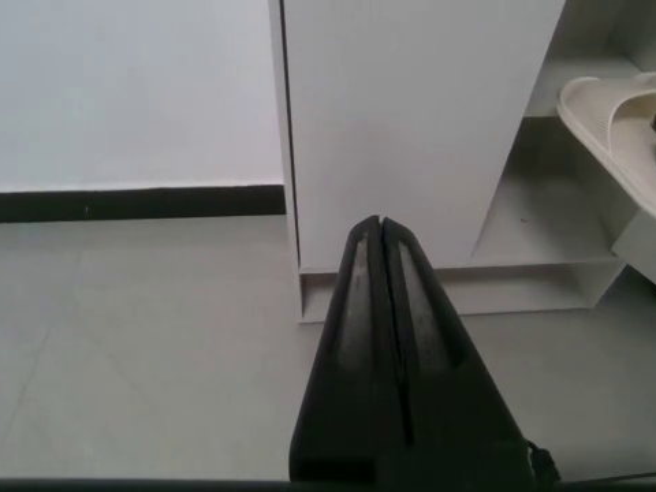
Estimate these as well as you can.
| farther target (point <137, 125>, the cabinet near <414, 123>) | point <137, 125> |
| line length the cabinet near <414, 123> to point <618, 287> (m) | 0.586 |
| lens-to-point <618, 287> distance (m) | 0.791 |
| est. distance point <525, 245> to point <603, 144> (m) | 0.287 |
